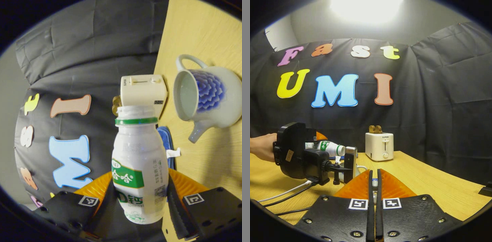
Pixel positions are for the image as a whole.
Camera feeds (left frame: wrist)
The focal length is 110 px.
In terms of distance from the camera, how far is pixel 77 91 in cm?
70.1

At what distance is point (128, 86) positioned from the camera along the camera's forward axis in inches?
14.36

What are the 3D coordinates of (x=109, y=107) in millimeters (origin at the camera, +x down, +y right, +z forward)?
(-90, -69, 621)

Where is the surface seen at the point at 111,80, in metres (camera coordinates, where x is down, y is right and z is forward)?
(-0.315, -0.077, 0.701)

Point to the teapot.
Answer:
(210, 99)

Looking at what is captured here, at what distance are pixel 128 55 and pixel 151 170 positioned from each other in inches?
26.93

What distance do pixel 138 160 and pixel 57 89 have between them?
922 mm

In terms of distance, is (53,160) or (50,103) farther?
(50,103)

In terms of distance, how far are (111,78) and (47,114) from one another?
55.0cm

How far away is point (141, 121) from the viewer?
87mm

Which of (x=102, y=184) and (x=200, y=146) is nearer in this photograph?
(x=102, y=184)

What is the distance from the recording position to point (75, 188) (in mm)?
480

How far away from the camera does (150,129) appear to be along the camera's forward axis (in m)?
0.092

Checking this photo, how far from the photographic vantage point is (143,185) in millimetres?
80

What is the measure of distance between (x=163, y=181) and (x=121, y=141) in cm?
6.3

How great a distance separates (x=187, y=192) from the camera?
0.218 feet

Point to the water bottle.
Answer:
(140,165)

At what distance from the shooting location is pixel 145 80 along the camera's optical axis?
1.194ft
